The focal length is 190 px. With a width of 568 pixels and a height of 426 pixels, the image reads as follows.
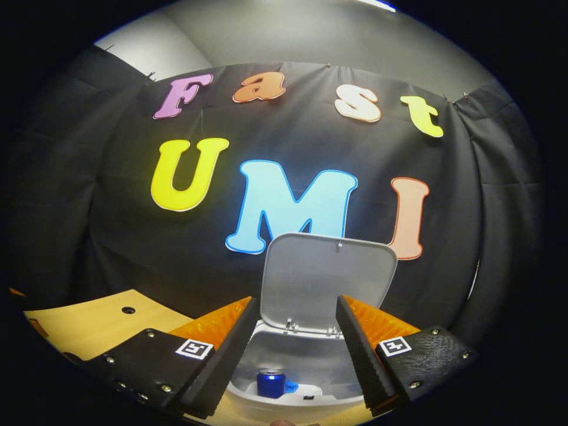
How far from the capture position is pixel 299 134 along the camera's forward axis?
0.521 metres

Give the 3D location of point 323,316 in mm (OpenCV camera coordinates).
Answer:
(57, 178, 241)

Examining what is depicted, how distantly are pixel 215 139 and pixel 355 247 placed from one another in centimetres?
54.6

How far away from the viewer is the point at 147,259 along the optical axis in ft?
1.695

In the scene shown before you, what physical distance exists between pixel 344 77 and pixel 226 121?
0.508m

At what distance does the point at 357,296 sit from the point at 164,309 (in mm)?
657

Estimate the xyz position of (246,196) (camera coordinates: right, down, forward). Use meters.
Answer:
(-0.103, -0.052, 0.506)

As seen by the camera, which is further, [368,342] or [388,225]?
[388,225]

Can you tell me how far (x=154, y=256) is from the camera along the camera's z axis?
0.515 metres

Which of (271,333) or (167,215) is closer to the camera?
(271,333)

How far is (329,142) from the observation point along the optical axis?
509 mm

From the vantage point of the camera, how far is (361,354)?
6.5cm

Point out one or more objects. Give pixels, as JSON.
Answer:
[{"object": "can", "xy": [271, 383]}]

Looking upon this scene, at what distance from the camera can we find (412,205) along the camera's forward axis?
0.463 m

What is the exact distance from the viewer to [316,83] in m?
0.548

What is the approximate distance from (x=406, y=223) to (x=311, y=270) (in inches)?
15.25

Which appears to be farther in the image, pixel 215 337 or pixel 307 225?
pixel 307 225

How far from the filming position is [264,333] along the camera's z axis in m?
0.229
